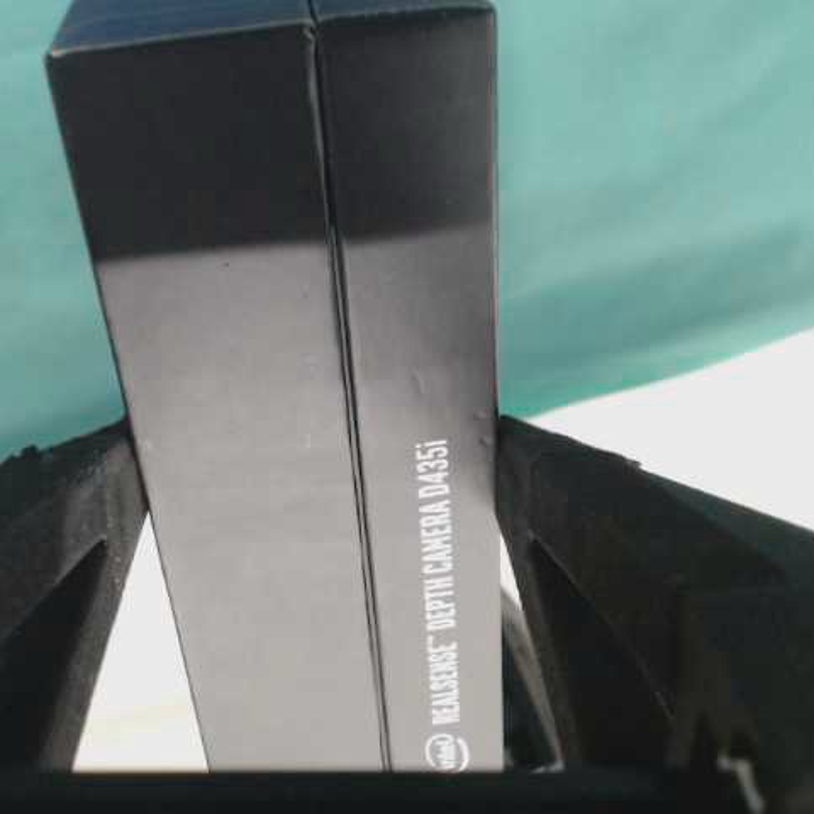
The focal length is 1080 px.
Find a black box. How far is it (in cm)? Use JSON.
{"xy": [284, 170], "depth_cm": 12.9}
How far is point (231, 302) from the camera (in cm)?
13.9
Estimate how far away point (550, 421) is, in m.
0.594
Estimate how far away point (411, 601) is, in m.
0.165
